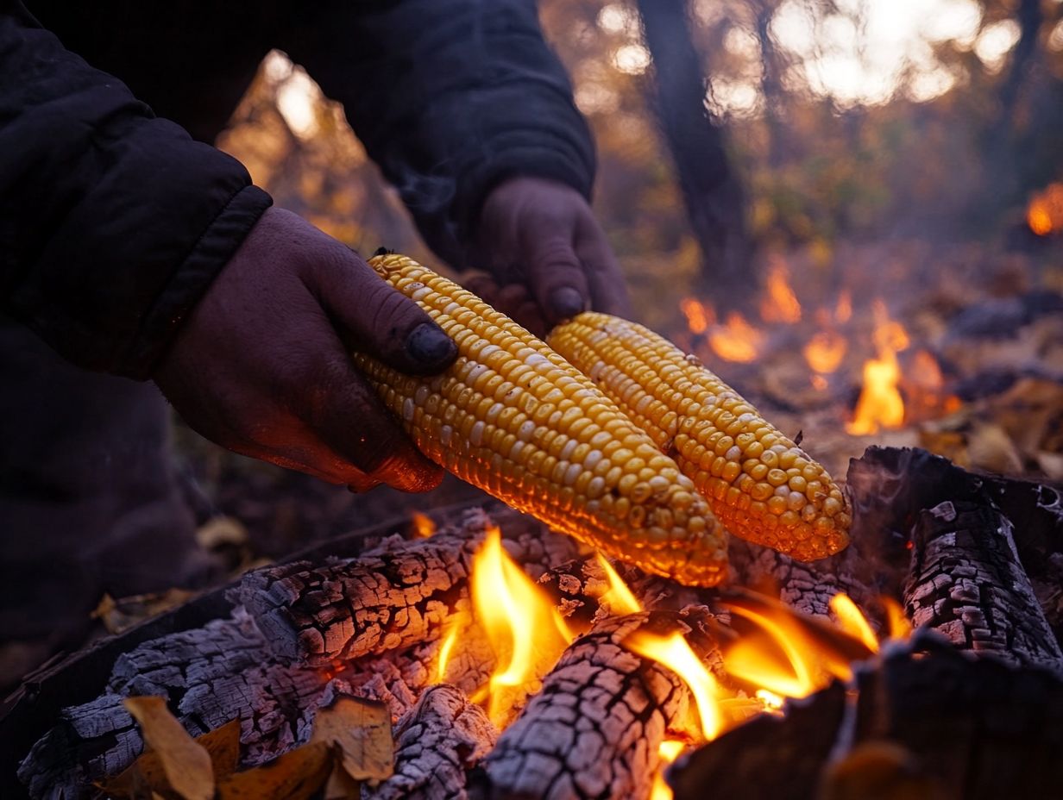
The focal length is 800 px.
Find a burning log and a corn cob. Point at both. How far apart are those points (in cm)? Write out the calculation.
Burning log: at (377, 592), depth ≈ 36.5 cm
Corn cob: at (545, 435), depth ≈ 31.0 cm
Offset across the image ≈ 10.5 cm
Depth offset = 36.5 − 31.0 = 5.5 cm
Straight-line distance = √(offset across the image² + depth offset²) = √(10.5² + 5.5²) = 11.9 cm
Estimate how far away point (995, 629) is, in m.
0.30
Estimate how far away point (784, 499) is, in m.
0.32
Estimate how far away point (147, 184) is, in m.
0.31
